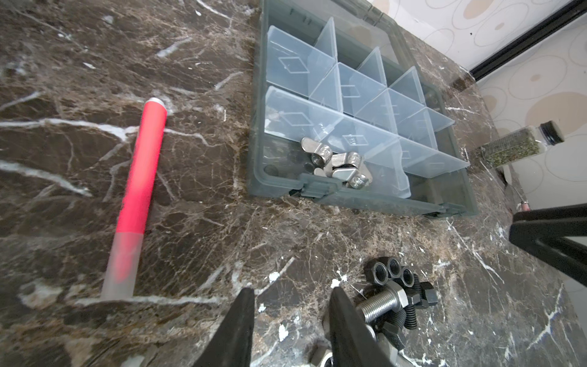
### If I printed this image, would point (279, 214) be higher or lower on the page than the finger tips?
Point (279, 214) is higher in the image.

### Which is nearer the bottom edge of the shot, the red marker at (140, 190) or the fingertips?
The fingertips are nearer the bottom of the shot than the red marker at (140, 190).

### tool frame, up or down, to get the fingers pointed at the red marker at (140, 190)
Go up.

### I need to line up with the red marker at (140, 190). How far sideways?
Close to 10.1 cm to the left.

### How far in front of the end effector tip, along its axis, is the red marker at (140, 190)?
Estimated 6.2 cm.

